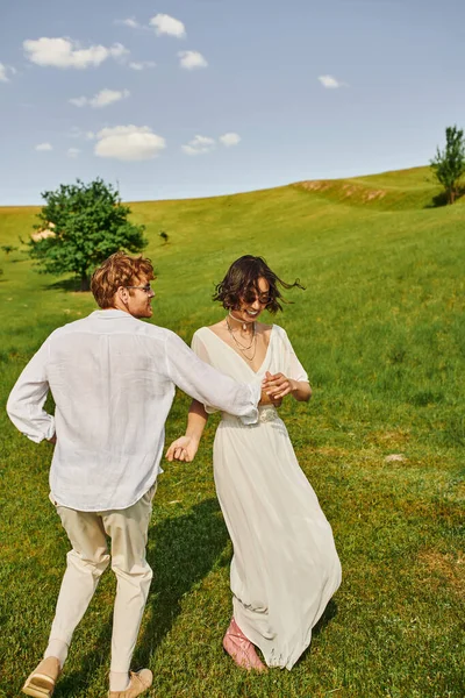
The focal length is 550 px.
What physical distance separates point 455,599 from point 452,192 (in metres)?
59.2

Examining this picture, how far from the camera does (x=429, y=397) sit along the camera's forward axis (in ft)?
41.8

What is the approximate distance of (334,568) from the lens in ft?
14.0

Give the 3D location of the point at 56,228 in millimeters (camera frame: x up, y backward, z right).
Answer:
(9669, -44469, -14153)

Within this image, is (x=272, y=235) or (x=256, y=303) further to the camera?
(x=272, y=235)

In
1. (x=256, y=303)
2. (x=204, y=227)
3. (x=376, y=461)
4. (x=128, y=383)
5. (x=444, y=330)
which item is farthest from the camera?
(x=204, y=227)

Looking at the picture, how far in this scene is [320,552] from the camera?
4195 mm

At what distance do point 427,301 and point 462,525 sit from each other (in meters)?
13.5

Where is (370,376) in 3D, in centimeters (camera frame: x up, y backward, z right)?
(-70, -1419, 353)

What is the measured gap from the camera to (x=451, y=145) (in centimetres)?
5728

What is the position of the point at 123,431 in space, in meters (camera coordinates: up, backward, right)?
(-0.52, -3.50, -0.69)

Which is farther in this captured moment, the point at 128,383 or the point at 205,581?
the point at 205,581

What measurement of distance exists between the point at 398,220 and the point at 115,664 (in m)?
44.2

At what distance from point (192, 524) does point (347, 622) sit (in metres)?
2.83

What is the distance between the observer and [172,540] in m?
6.92

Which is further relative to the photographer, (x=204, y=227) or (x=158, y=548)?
(x=204, y=227)

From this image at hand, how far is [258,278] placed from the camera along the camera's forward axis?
4133 millimetres

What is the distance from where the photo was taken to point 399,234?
3456 centimetres

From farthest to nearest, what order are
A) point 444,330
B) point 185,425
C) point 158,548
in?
point 444,330, point 185,425, point 158,548

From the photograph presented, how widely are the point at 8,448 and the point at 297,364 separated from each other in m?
8.33

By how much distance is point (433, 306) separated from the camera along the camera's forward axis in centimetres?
1847

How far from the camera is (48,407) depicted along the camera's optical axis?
13.5m

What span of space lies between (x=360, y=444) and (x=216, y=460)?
21.9 feet
